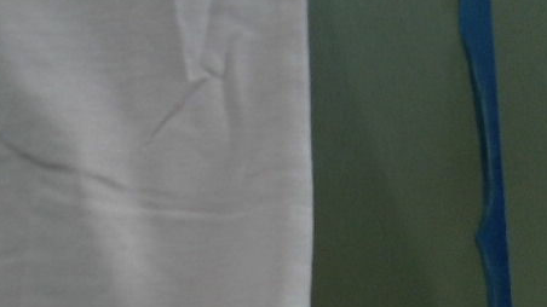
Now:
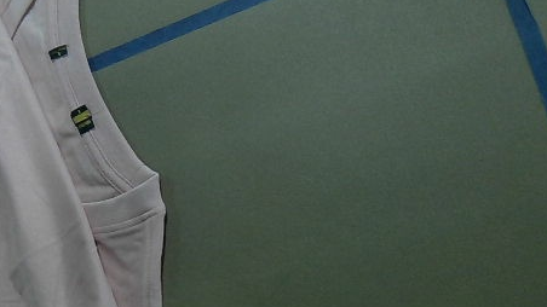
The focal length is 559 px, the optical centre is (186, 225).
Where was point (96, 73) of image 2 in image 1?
out of view
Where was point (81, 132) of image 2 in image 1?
out of view
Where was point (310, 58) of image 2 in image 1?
out of view
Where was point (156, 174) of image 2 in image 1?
out of view
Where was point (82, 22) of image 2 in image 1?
out of view
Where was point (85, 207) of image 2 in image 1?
out of view
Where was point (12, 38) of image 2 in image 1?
out of view
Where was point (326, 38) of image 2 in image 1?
out of view
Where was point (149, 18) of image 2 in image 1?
out of view
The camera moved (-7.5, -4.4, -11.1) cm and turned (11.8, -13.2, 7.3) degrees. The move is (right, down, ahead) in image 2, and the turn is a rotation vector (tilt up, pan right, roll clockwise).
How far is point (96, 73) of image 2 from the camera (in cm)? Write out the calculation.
Same point in image 1: out of view, so can't triangulate
Estimated depth ≈ 35.8 cm
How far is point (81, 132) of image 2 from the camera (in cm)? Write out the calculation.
Same point in image 1: out of view, so can't triangulate
Estimated depth ≈ 35.7 cm
